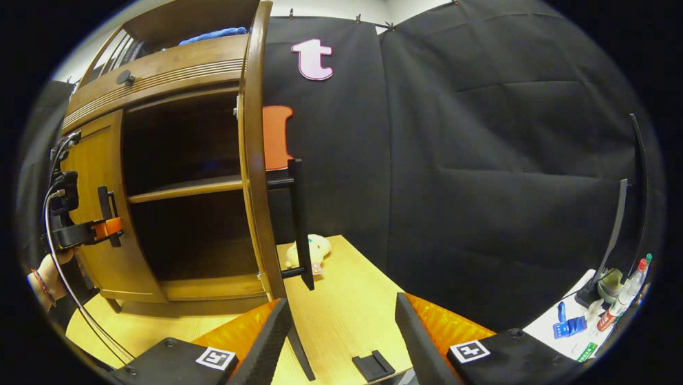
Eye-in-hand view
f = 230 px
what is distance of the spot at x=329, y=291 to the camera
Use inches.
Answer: 23 inches
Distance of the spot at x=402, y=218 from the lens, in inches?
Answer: 42 inches
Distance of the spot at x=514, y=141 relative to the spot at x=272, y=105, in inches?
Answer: 41 inches
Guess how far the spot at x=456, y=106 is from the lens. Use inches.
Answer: 30 inches
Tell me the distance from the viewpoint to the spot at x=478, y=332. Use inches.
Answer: 3 inches
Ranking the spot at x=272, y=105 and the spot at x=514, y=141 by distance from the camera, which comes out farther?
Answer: the spot at x=272, y=105
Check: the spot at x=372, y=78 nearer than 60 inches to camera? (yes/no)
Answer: yes
